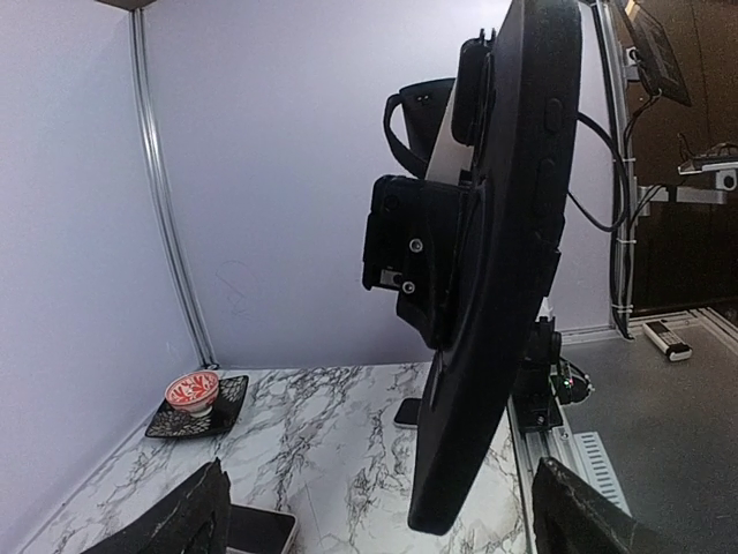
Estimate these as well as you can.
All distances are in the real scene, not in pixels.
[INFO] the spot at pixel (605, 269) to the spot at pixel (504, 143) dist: 80.1 centimetres
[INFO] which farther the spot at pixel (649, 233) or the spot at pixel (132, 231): the spot at pixel (649, 233)
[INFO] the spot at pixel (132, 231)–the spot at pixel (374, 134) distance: 57.5 centimetres
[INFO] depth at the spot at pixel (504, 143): 7.7 centimetres
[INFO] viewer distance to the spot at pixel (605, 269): 73.1 centimetres
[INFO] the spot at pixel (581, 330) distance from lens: 77.0 centimetres
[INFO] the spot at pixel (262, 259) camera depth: 85.9 centimetres
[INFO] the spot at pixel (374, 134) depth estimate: 72.6 centimetres
